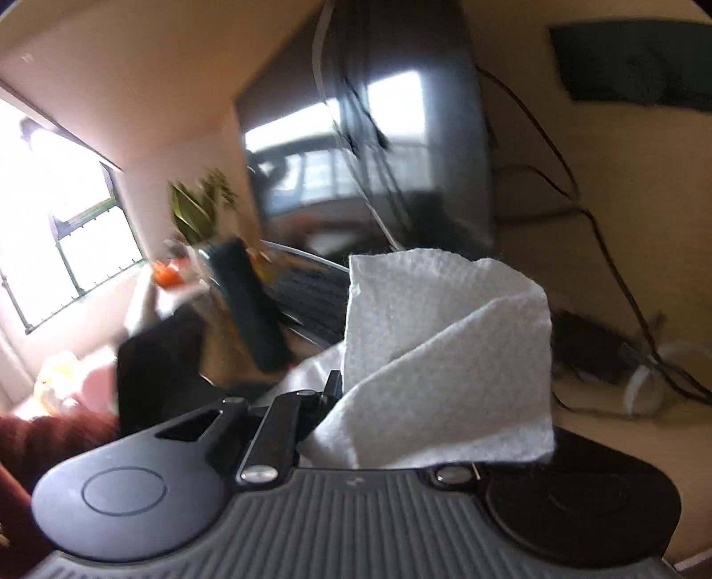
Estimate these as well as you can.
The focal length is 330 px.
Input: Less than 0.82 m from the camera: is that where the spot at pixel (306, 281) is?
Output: yep
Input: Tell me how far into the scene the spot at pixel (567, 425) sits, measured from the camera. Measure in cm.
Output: About 27.1 cm.
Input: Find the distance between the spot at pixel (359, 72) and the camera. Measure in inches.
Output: Estimated at 12.7 in.
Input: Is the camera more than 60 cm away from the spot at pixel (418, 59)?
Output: nope
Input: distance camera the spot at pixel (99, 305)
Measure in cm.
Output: I'd say 177.0 cm.
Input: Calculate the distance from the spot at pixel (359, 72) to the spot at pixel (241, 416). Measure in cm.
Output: 38.4 cm or so.
